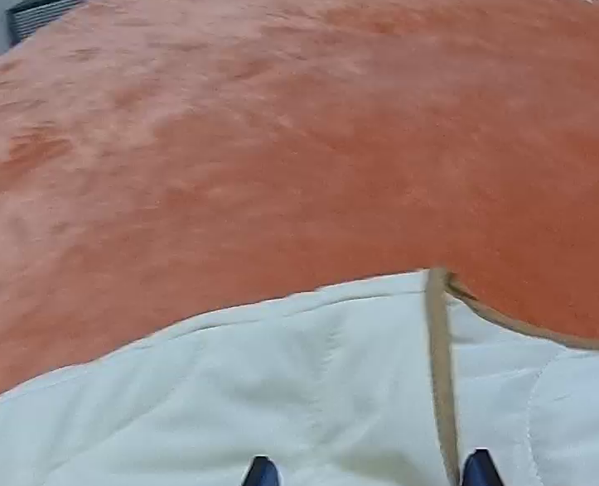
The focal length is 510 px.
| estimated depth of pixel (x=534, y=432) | 13.0 centimetres |
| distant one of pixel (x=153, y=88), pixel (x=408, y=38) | Pixel (x=408, y=38) |
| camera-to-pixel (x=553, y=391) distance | 14.2 centimetres |
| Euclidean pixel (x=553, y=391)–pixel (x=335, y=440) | 7.7 centimetres |
